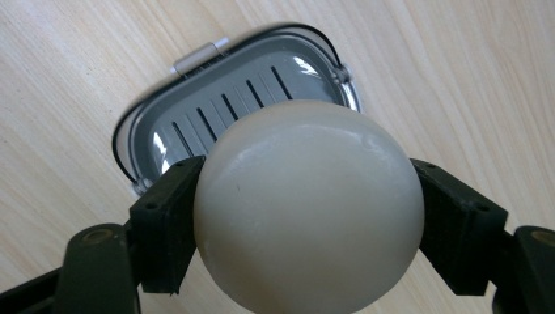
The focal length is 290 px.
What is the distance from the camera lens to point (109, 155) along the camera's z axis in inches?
7.42

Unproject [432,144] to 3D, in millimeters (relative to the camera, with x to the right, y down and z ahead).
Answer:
(120, -9, 219)

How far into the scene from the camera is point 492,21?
0.20 meters

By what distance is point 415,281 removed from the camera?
247mm

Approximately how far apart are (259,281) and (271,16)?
0.16 metres

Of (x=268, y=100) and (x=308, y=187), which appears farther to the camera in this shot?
(x=268, y=100)

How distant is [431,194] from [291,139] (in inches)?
1.74

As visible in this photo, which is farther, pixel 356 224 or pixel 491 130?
pixel 491 130

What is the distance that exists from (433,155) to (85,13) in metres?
0.26

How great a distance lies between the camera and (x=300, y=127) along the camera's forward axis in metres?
0.07

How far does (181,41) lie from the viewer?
0.18 m

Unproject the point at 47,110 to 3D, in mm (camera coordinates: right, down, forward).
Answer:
(-144, -29, 177)

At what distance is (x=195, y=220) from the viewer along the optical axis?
0.08m

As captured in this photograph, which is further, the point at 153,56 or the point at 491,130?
the point at 491,130

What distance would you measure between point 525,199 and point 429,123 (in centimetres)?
12.0

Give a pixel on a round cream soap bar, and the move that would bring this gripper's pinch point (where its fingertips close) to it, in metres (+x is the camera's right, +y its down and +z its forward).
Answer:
(308, 209), offset (-0.001, 0.007, -0.039)

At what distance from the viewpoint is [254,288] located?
0.260 feet

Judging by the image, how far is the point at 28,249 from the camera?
0.20 m
